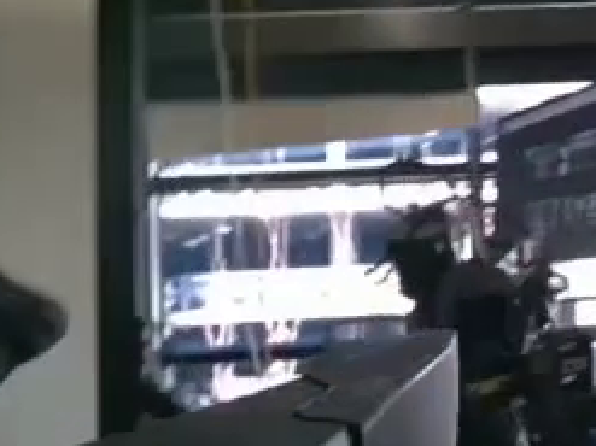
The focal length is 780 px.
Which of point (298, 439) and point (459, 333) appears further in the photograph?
point (459, 333)

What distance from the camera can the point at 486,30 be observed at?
11.766 ft

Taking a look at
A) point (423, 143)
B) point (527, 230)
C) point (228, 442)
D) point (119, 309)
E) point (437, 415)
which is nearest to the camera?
point (228, 442)

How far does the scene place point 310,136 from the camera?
12.212 ft

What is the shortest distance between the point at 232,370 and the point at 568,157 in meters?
2.538

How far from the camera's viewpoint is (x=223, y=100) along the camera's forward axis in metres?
3.802

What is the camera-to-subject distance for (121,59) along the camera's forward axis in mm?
863

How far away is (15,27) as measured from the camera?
308.1cm

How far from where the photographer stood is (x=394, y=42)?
3667 millimetres

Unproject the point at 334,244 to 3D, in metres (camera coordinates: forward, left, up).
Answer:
(3.647, -0.179, -0.099)

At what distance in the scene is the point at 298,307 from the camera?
11.950 feet

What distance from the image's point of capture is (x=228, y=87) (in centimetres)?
380.2

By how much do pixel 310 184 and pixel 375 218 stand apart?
337 mm

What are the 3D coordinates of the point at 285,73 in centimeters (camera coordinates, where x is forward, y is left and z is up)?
(376.0, 3.6, 69.4)

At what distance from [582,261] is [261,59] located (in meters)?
2.648

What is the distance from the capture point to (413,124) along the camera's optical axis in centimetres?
364.0

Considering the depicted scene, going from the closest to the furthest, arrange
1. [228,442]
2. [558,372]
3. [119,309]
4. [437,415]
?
[228,442] → [437,415] → [558,372] → [119,309]

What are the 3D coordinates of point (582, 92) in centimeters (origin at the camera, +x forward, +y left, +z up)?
(134.6, -51.0, 23.8)

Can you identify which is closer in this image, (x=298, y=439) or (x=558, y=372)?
(x=298, y=439)

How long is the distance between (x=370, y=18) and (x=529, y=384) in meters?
3.305

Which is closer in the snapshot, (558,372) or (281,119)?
(558,372)

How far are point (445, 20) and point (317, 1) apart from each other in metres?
0.602

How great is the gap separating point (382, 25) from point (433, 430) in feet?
12.253
